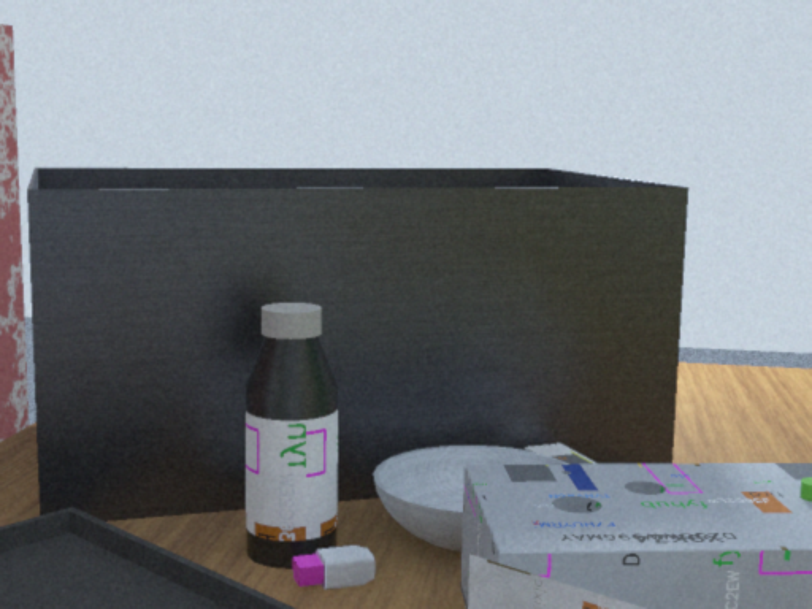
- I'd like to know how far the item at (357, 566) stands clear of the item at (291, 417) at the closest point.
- ~1.3 centimetres.
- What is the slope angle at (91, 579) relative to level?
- ~0 deg.
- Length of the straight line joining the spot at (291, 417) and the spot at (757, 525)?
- ~22.4 centimetres.
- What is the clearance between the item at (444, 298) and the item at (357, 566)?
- ~10.3 centimetres.
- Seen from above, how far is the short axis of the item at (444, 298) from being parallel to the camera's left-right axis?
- ~73 deg.
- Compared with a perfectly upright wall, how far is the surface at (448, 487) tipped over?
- ~45 deg.
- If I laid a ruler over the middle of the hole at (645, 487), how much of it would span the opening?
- ~1.9 centimetres.
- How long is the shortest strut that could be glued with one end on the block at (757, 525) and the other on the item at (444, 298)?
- ~13.6 centimetres.
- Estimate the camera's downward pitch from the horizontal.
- ~10 deg.
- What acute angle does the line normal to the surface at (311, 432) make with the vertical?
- ~90 deg.
